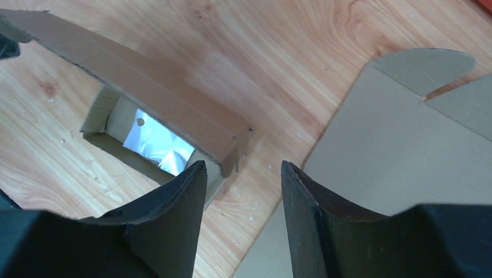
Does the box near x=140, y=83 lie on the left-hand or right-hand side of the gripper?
Left, no doubt.
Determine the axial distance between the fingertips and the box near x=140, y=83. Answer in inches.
Around 1.0 inches to go.
